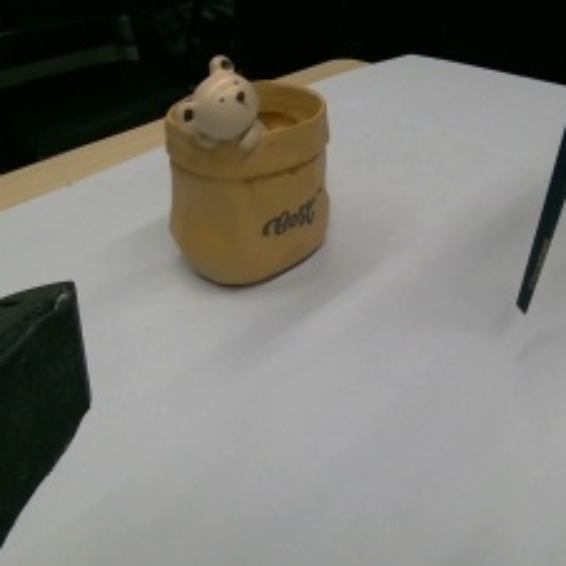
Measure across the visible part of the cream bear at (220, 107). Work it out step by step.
Physical size ≈ 3.2 cm
Opposite edges: (199, 84), (254, 145)
Size in the image = √((254 − 199)² + (145 − 84)²) = 82 px
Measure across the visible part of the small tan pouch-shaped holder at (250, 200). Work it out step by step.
Physical size ≈ 7.2 cm
Opposite edges: (173, 187), (323, 179)
Size in the image = √((323 − 173)² + (187 − 179)²) = 150 px
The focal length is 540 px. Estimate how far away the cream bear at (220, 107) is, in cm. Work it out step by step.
Depth = focal length × physical size / size in the image = 540 × 3.2 / 82 = 21.1 cm
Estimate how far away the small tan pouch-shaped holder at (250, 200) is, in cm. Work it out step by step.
Depth = focal length × physical size / size in the image = 540 × 7.2 / 150 = 25.9 cm
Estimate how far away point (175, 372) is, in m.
0.231
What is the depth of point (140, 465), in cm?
19.6
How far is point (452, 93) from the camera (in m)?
0.484
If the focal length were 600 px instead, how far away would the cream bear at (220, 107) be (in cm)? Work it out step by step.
Depth = focal length × physical size / size in the image = 600 × 3.2 / 82 = 23.4 cm
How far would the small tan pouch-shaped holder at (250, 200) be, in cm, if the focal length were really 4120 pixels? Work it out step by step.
Depth = focal length × physical size / size in the image = 4120 × 7.2 / 150 = 197.8 cm
